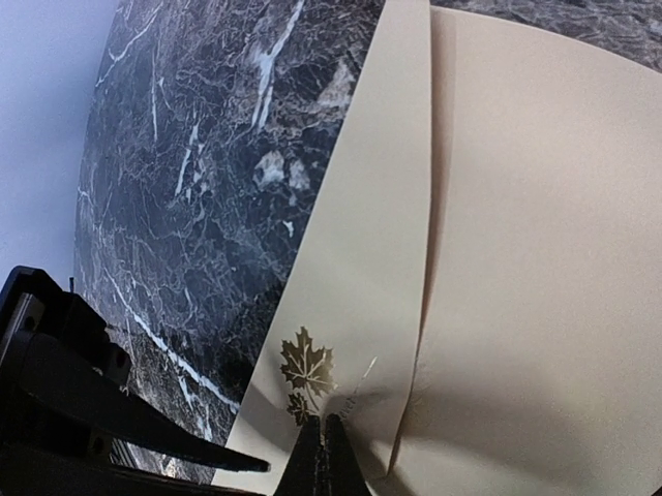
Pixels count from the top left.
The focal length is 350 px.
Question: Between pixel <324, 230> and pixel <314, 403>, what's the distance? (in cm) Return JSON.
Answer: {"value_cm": 5.2}

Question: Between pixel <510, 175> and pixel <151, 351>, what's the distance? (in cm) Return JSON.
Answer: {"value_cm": 22.3}

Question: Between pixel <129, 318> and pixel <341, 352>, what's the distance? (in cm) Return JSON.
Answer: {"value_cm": 21.3}

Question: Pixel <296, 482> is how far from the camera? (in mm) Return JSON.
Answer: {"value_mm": 62}

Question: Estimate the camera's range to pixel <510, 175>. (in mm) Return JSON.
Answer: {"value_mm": 63}

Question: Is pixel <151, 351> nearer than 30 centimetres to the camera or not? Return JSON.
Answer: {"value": true}

